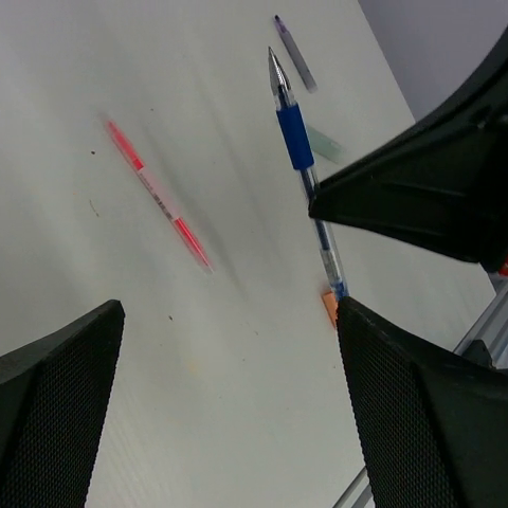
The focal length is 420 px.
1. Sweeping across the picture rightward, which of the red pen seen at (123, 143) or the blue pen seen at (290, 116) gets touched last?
the blue pen
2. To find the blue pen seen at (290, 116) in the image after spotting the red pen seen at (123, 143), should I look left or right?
right
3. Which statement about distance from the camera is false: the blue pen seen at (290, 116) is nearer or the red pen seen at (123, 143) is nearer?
the red pen is nearer
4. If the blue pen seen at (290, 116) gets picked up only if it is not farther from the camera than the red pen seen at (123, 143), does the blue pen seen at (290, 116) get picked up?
yes
